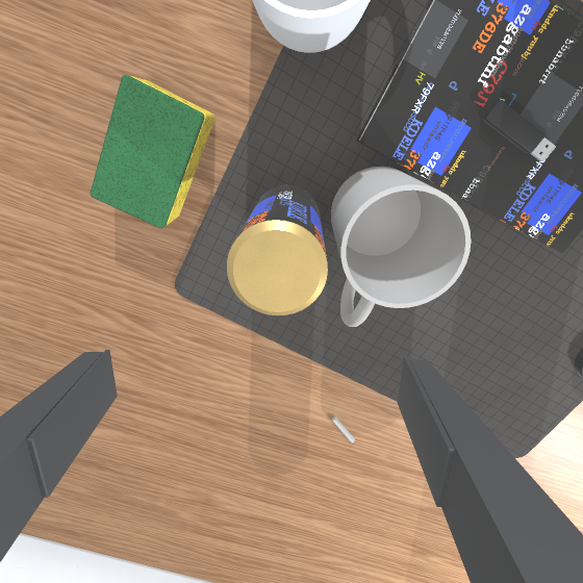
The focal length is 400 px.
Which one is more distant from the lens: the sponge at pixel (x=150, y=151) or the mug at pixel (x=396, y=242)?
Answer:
The mug is the more distant one.
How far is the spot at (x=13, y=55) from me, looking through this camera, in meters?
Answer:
It's 0.292 meters away.
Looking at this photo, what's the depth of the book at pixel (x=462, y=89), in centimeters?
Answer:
27.0 centimeters from the camera.
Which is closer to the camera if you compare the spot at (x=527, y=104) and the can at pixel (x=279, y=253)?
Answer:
That's the can at pixel (x=279, y=253).
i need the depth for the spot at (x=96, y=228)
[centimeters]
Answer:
Estimated at 34.1 centimeters.
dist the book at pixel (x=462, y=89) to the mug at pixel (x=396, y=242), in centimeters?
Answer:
approx 11.7 centimeters
